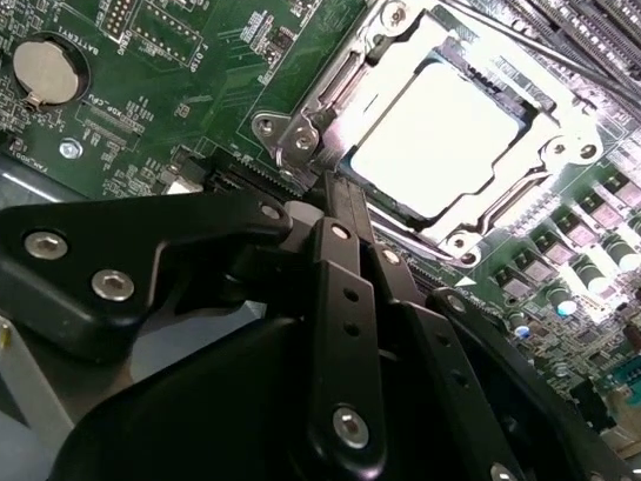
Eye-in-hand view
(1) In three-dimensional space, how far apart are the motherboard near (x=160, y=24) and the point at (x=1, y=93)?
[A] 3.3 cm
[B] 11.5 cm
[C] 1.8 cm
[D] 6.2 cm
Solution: [D]
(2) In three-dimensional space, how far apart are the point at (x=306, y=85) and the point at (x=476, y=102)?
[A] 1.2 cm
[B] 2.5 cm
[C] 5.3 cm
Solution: [C]
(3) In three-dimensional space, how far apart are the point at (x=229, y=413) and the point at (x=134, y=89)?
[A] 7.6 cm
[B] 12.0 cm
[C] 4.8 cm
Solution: [B]
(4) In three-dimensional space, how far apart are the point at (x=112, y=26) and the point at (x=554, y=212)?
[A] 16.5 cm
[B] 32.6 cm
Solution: [A]
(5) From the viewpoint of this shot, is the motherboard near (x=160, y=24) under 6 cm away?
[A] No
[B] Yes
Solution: [A]
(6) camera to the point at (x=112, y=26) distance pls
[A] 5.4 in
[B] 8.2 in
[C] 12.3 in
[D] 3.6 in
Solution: [A]
